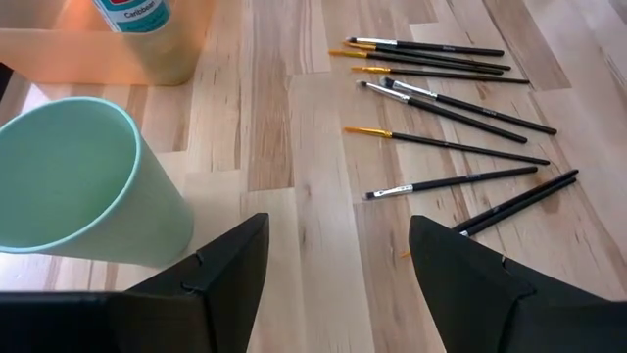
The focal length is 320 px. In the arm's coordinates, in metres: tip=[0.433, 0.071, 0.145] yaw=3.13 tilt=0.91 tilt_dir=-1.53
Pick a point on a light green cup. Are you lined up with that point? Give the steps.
Light green cup: pixel (78, 181)
Where the gripper would land if lowered vertically: (344, 306)
Offset right in the image ≈ -0.164 m
Offset up in the image ≈ 0.061 m
Image right, in the arm's axes = (cos(yaw), sin(yaw)) = (cos(3.13), sin(3.13)) = (-1.000, 0.012)
Image up, in the arm's axes = (-sin(yaw), cos(yaw)) = (-0.012, -1.000)
Move = offset right × image right + offset up × image up = -0.164 × (-1.000, 0.012) + 0.061 × (-0.012, -1.000) = (0.163, -0.063) m
New position = tip + move = (0.433, 0.071) + (0.163, -0.063) = (0.596, 0.008) m
Distance to move = √(0.163² + (-0.063)²) = 0.175 m
Lined up (within 0.02 m)? 0.175 ≥ 0.02, so no
